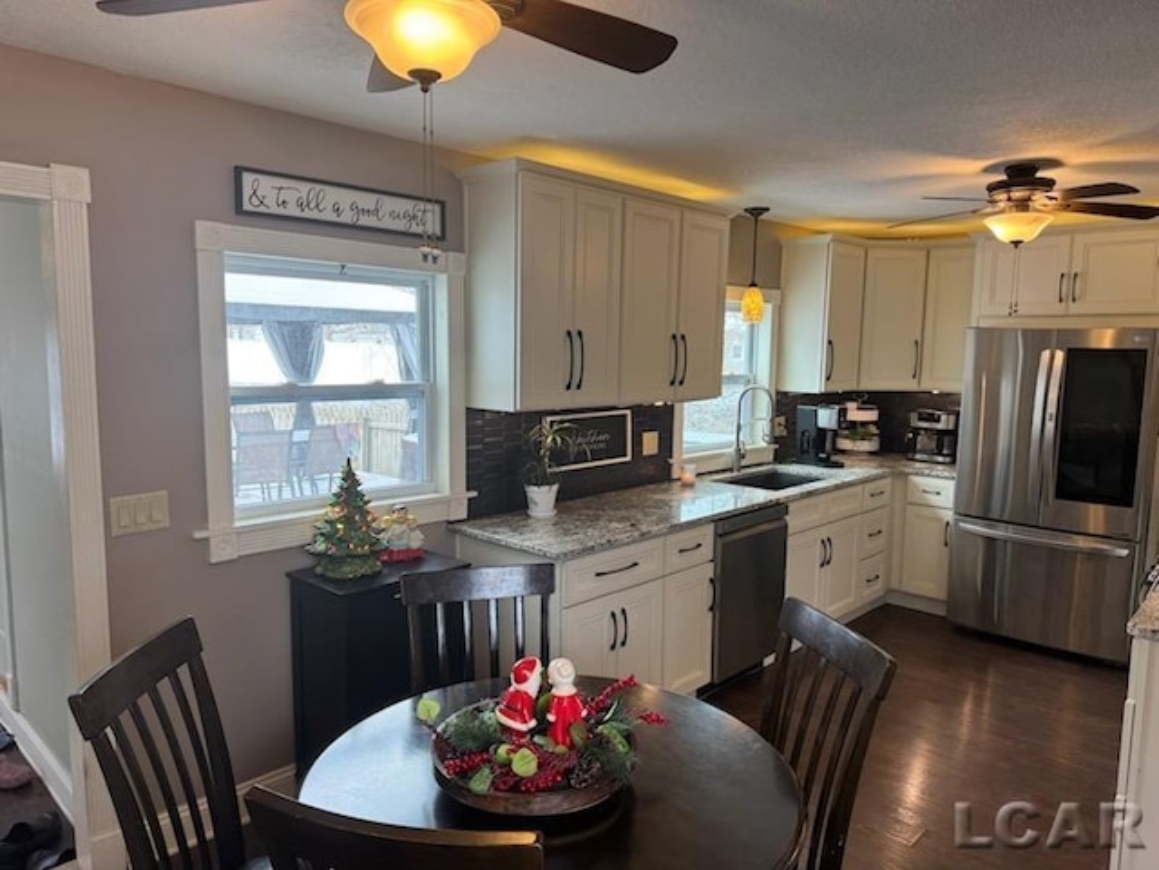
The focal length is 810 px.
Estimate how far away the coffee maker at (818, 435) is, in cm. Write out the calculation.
Edge pixels: (819, 404), (819, 465)
True size ≈ 37.7 cm
Size in pixels = 465 - 404 = 61 px
Depth = focal length · true size / size in pixels = 810 · 37.7 / 61 = 500.6 cm
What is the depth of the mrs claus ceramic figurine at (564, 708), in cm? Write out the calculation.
Edge pixels: (566, 657), (565, 747)
True size ≈ 16.9 cm
Size in pixels = √((566 - 565)² + (747 - 657)²) = 90 px
Depth = focal length · true size / size in pixels = 810 · 16.9 / 90 = 152.1 cm
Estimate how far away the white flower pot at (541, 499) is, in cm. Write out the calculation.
Edge pixels: (541, 485), (541, 519)
True size ≈ 14.4 cm
Size in pixels = 519 - 485 = 34 px
Depth = focal length · true size / size in pixels = 810 · 14.4 / 34 = 343.1 cm
